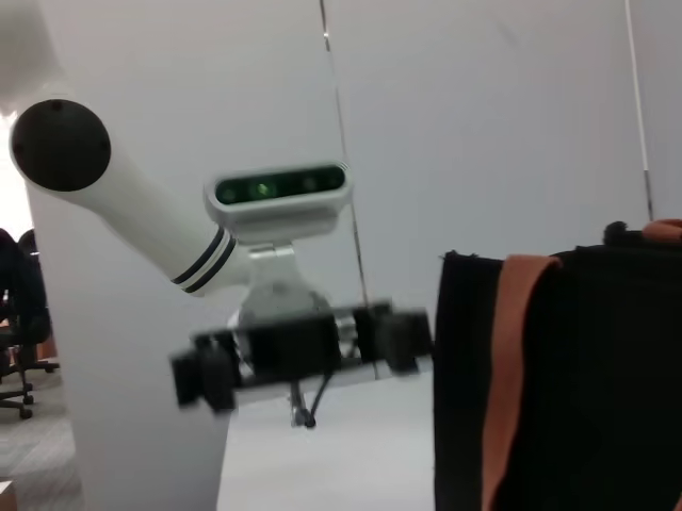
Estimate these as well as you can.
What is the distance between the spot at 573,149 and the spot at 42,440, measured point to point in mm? roughly 3080 mm
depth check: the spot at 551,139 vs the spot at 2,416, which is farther the spot at 2,416
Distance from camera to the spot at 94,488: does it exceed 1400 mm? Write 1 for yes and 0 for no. 0
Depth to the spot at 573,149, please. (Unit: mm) roughly 871 mm
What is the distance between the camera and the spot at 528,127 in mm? roughly 862 mm
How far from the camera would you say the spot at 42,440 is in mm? roughly 3158 mm
